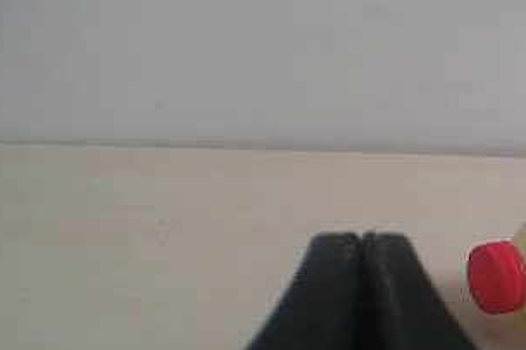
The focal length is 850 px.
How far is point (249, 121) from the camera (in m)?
0.712
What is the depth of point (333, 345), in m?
0.086
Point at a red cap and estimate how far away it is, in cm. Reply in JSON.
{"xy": [497, 276], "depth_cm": 49.1}
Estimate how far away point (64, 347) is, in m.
0.456
